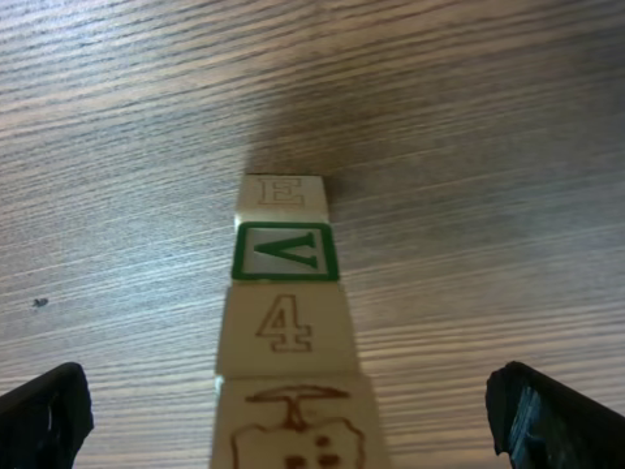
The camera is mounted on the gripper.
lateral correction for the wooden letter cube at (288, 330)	Left by 0.1 centimetres
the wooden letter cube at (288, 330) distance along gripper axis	0.6 centimetres
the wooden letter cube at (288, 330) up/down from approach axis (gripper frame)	Up by 1.1 centimetres
